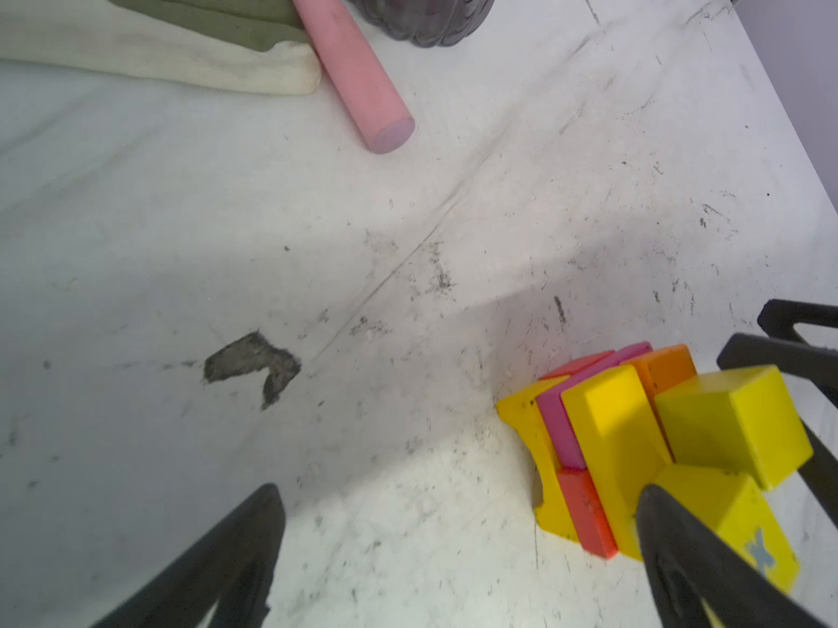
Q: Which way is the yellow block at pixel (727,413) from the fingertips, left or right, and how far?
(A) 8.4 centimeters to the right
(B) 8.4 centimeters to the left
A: A
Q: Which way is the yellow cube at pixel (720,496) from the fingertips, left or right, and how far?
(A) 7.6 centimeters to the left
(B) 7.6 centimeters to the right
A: B
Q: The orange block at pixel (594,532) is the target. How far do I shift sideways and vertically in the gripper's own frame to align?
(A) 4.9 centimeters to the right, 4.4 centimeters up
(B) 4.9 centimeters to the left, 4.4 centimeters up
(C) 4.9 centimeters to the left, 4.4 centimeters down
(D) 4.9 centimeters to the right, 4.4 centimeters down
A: D
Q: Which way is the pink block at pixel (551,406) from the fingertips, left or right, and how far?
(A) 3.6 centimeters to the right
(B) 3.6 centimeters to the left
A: A
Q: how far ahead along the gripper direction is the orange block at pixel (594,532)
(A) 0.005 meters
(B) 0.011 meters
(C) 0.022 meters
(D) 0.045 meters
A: C
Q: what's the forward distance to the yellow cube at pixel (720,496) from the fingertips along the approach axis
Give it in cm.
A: 0.9 centimeters.
